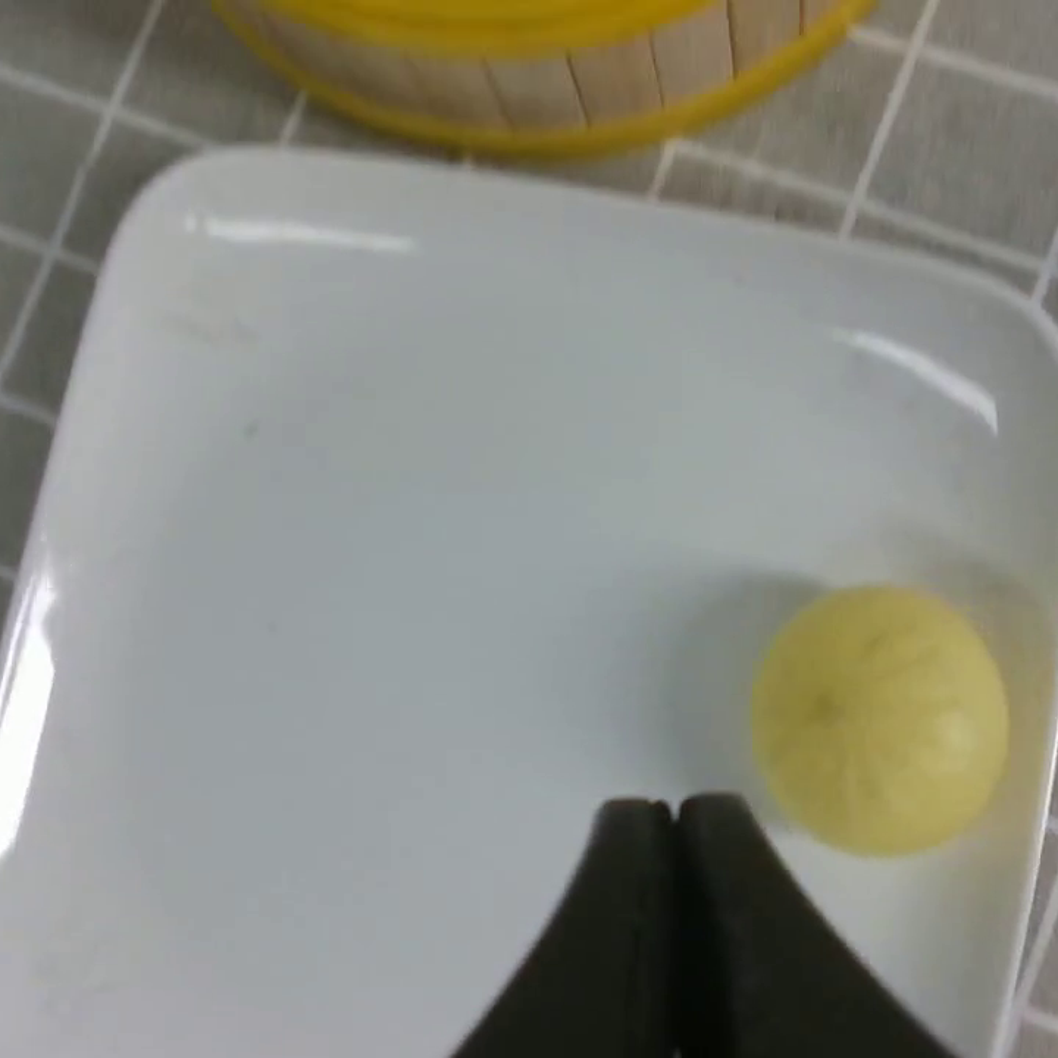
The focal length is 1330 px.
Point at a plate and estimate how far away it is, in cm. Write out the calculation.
Position in the image: (500, 428)
Edges: (16, 590), (1057, 726)
Span in the image = √((1057 - 16)² + (726 - 590)²) = 1050 px
True span ≈ 24.8 cm
Distance from the camera = focal length · true span / span in the image = 1330 · 24.8 / 1050 = 31.4 cm
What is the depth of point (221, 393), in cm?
34.3
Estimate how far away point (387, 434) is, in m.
0.338
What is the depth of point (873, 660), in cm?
27.6
